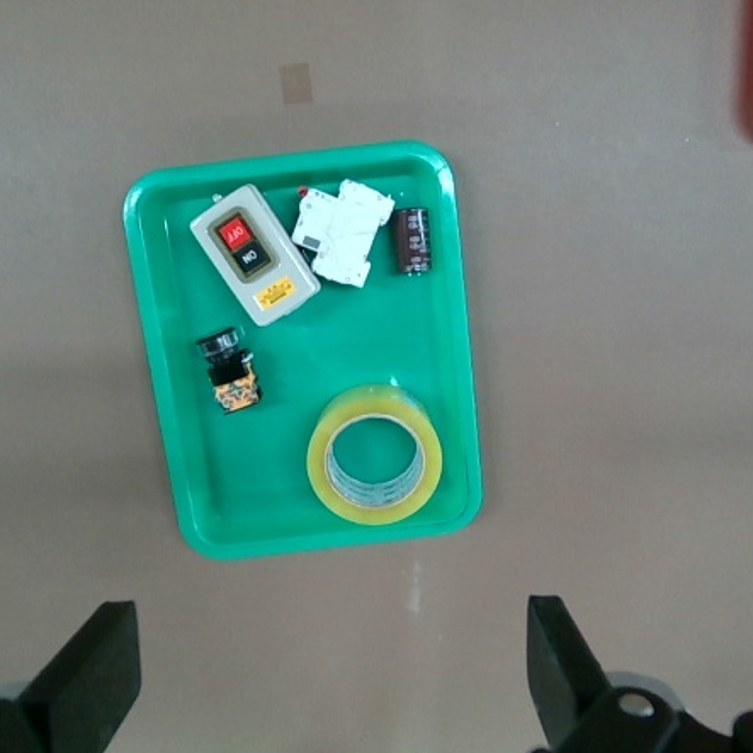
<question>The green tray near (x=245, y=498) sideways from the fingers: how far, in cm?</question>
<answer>Roughly 11.0 centimetres left.</answer>
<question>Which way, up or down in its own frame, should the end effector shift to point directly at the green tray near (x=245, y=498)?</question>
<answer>Move down.</answer>
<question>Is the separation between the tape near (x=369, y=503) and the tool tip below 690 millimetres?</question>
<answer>yep</answer>
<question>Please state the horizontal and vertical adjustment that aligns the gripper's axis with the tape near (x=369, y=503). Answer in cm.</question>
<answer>Move 0.3 centimetres right and 9.0 centimetres down.</answer>
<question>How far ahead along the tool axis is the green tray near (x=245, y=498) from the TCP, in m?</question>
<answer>About 0.423 metres.</answer>
